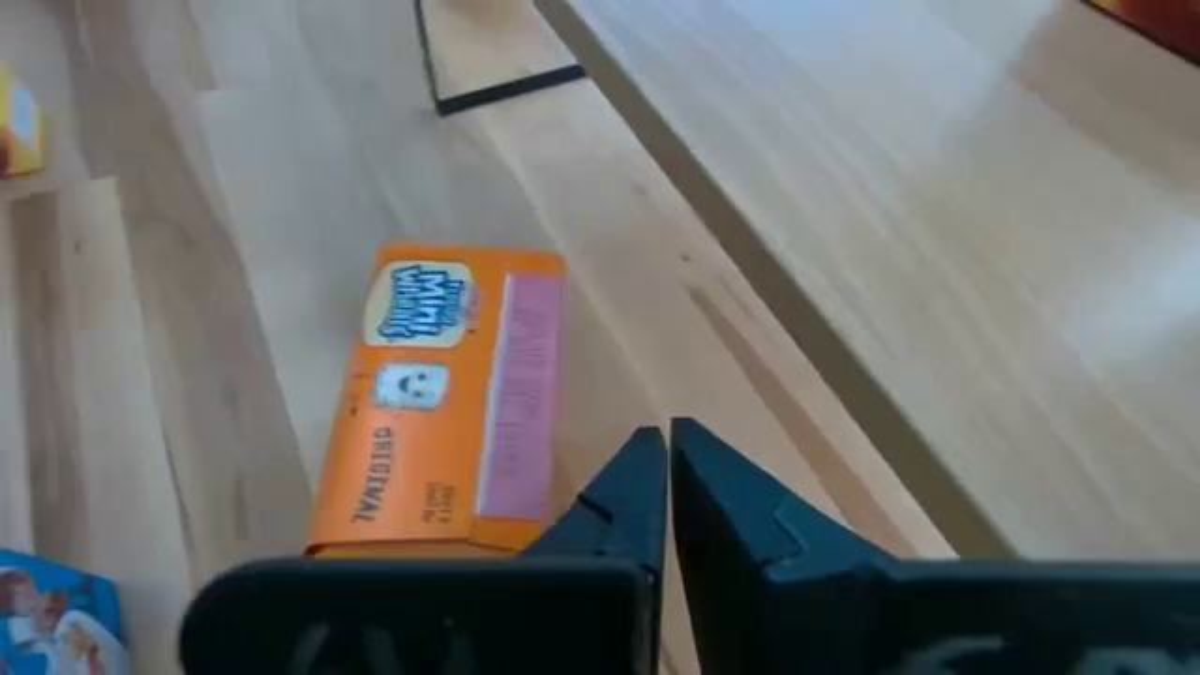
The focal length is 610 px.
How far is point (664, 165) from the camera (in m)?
0.14
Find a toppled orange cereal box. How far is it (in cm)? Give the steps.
Location: (435, 479)
Edges: (341, 398), (554, 413)
Apparent size = √((554 − 341)² + (413 − 398)²) = 214 px
Physical size ≈ 4.2 cm
Distance from the camera = focal length × physical size / apparent size = 610 × 4.2 / 214 = 12.0 cm
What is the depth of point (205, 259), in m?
0.28
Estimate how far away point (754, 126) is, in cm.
13.1
